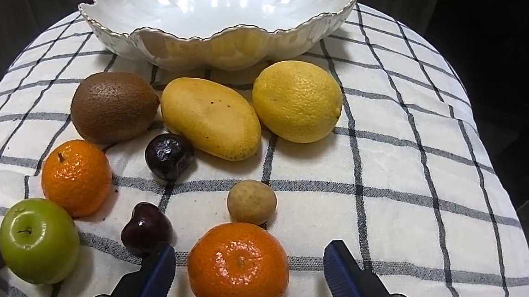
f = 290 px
**Question:** From the camera's view, which side of the lemon at x=296, y=99 should you push, right or left, to slide it away from the green apple at x=38, y=235?
Options: right | left
**Answer:** left

**Question:** If a cloth is pulled across the picture starting from the right edge, which gets covered first: the green apple at x=38, y=235 or the lemon at x=296, y=99?
Options: the green apple | the lemon
**Answer:** the lemon

**Question:** If a sonar at the camera pinged, whose echo would come back first, the kiwi at x=115, y=106 or the green apple at x=38, y=235?
Options: the green apple | the kiwi
**Answer:** the green apple

**Question:** Pushing the checked cloth at x=404, y=183 from its left side in the image, would it travel toward the middle or the edge of the photo?
Options: the edge | the middle
**Answer:** the edge

